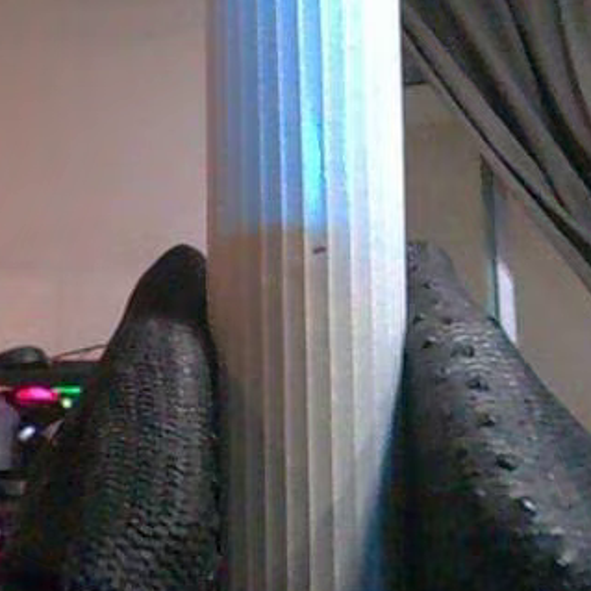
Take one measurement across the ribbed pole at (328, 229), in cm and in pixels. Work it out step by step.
Actual size ≈ 2.0 cm
Opposite edges: (210, 229), (402, 229)
Apparent size = 402 - 210 = 192 px
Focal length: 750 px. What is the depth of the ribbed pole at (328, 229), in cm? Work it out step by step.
Depth = focal length * actual size / apparent size = 750 * 2.0 / 192 = 7.8 cm
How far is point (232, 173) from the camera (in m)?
0.08
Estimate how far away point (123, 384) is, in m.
0.07
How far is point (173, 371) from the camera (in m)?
0.07
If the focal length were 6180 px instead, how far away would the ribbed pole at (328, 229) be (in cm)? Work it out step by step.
Depth = focal length * actual size / apparent size = 6180 * 2.0 / 192 = 64.4 cm
